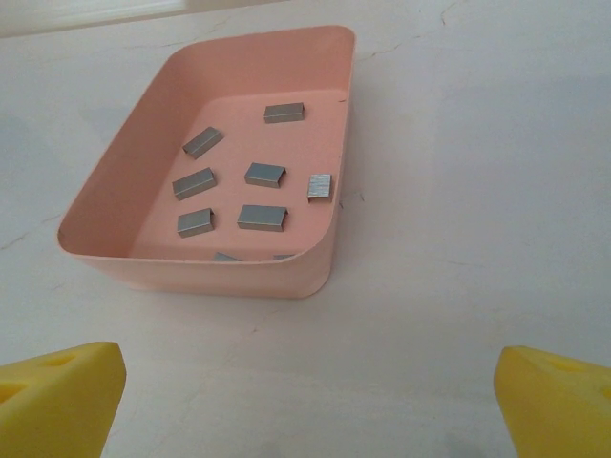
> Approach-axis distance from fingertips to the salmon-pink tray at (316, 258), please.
0.059 m.
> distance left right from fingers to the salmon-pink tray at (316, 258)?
Right 0.003 m.
